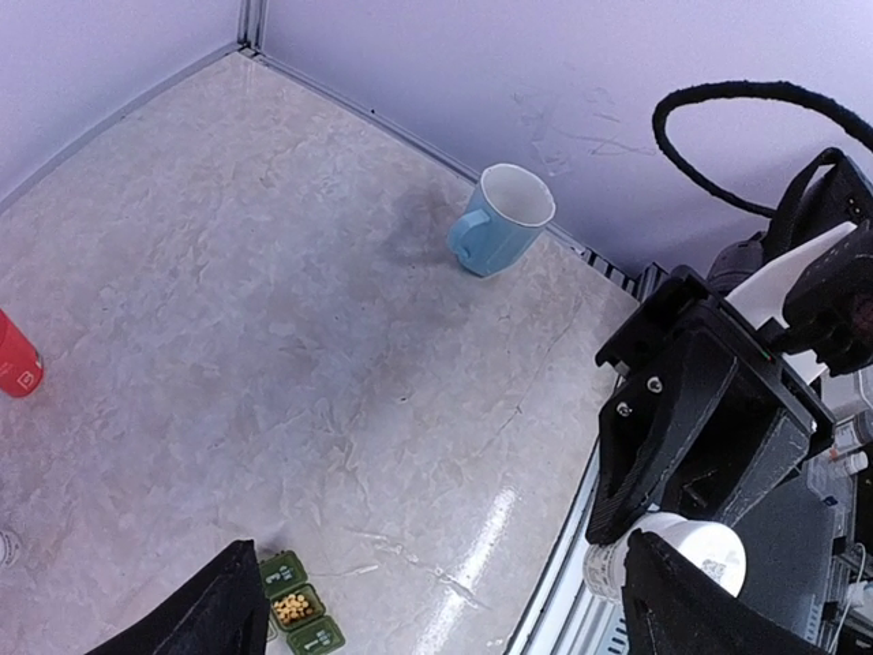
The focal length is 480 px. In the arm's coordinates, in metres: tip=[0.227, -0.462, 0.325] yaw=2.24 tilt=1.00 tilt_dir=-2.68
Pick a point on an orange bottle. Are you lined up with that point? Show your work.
Orange bottle: at (19, 358)
Going straight down, the gripper lands at: (324, 572)
Gap right in the image ≈ -0.285 m
Gap up in the image ≈ 0.127 m
Image right, in the arm's axes = (cos(yaw), sin(yaw)) = (cos(2.24), sin(2.24)) = (-0.620, 0.784)
Image up, in the arm's axes = (-sin(yaw), cos(yaw)) = (-0.784, -0.620)
Move = gap right × image right + gap up × image up = -0.285 × (-0.620, 0.784) + 0.127 × (-0.784, -0.620) = (0.077, -0.302) m
New position = tip + move = (0.227, -0.462) + (0.077, -0.302) = (0.304, -0.764) m
Distance to move = √(0.077² + (-0.302)²) = 0.312 m
Lined up (within 0.02 m)? 0.312 ≥ 0.02, so no
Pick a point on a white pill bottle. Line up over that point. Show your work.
White pill bottle: at (707, 545)
Going straight down, the gripper lands at: (324, 572)
Gap right in the image ≈ 0.061 m
Gap up in the image ≈ -0.002 m
Image right, in the arm's axes = (cos(yaw), sin(yaw)) = (cos(2.24), sin(2.24)) = (-0.620, 0.784)
Image up, in the arm's axes = (-sin(yaw), cos(yaw)) = (-0.784, -0.620)
Move = gap right × image right + gap up × image up = 0.061 × (-0.620, 0.784) + (-0.002) × (-0.784, -0.620) = (-0.036, 0.049) m
New position = tip + move = (0.227, -0.462) + (-0.036, 0.049) = (0.191, -0.413) m
Distance to move = √((-0.036)² + 0.049²) = 0.061 m
Already lined up (within 0.02 m)? 0.061 ≥ 0.02, so no
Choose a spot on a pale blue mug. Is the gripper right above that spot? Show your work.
Pale blue mug: at (474, 239)
Going straight down, the gripper lands at: (324, 572)
Gap right in the image ≈ 0.118 m
Gap up in the image ≈ 0.312 m
Image right, in the arm's axes = (cos(yaw), sin(yaw)) = (cos(2.24), sin(2.24)) = (-0.620, 0.784)
Image up, in the arm's axes = (-sin(yaw), cos(yaw)) = (-0.784, -0.620)
Move = gap right × image right + gap up × image up = 0.118 × (-0.620, 0.784) + 0.312 × (-0.784, -0.620) = (-0.318, -0.101) m
New position = tip + move = (0.227, -0.462) + (-0.318, -0.101) = (-0.091, -0.563) m
Distance to move = √((-0.318)² + (-0.101)²) = 0.334 m
Lined up (within 0.02 m)? 0.334 ≥ 0.02, so no
